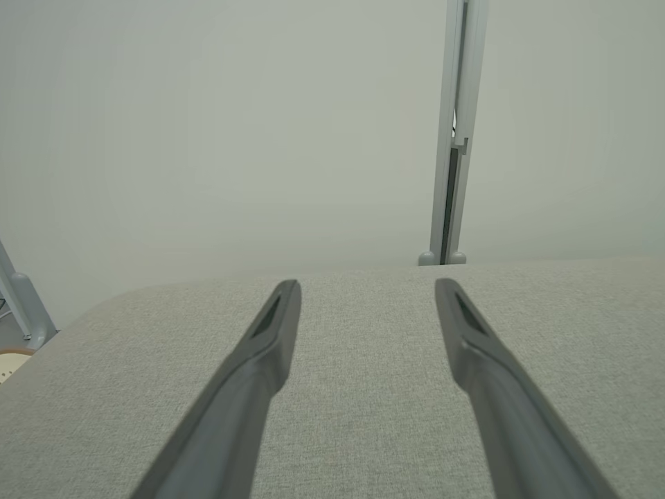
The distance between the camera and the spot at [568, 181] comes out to 71.9 cm.
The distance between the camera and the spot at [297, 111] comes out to 70.5 cm.
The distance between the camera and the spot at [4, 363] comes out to 74.8 cm.
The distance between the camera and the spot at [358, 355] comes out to 31.1 cm.
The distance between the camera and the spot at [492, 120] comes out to 68.3 cm.
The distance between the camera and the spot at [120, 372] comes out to 33.3 cm.
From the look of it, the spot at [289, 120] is 71.3 cm from the camera.
